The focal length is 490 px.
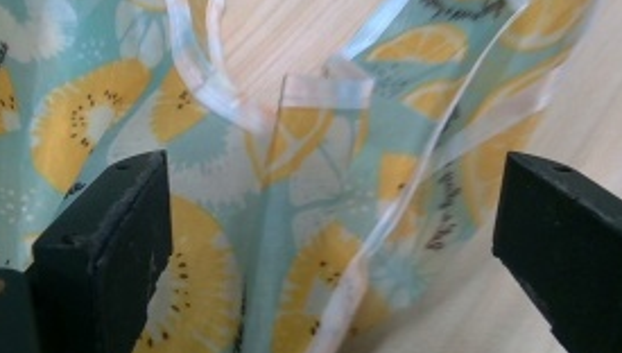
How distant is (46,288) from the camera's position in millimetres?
65

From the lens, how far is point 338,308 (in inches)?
5.38

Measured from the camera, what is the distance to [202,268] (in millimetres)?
142

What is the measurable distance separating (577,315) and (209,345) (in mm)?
95

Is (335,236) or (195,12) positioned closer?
(335,236)

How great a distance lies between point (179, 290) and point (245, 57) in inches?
3.33

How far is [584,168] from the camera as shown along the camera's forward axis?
15.9cm

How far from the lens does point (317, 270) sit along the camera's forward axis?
5.54 inches

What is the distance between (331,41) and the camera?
0.586 feet

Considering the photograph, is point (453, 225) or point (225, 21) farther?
point (225, 21)

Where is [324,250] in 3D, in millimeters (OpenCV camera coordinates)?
(4, 21, 143)

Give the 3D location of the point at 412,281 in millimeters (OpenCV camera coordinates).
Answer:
(30, 31, 146)

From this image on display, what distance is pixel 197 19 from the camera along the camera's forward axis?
0.177 metres

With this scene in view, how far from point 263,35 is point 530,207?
0.120m

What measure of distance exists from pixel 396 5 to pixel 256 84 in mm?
62

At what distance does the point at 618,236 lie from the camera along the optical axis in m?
0.072

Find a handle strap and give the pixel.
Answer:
(209, 84)

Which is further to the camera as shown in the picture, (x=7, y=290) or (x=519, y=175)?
(x=519, y=175)
